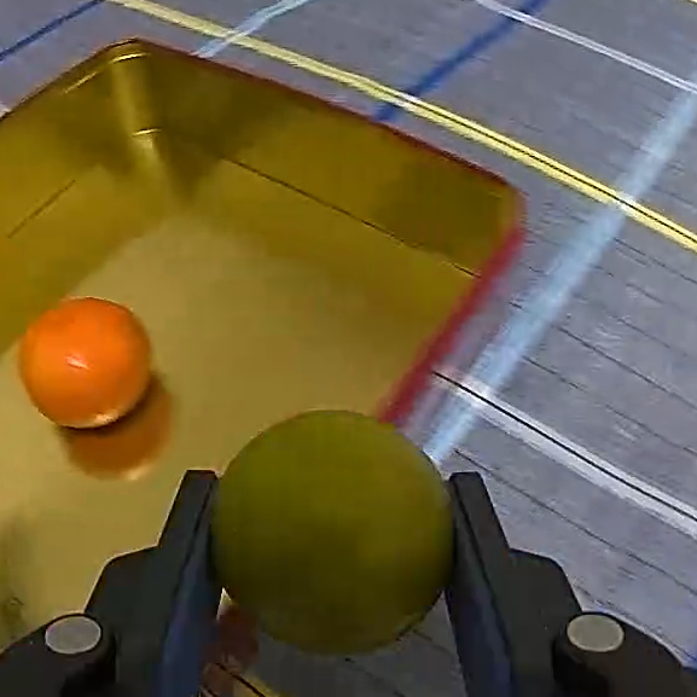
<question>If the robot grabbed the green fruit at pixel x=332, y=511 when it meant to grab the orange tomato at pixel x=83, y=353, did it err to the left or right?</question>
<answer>right</answer>
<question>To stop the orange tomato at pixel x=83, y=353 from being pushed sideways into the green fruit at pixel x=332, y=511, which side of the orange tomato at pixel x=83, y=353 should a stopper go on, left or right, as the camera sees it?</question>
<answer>right</answer>
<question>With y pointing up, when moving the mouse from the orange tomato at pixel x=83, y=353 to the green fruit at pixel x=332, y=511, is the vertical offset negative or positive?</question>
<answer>negative</answer>
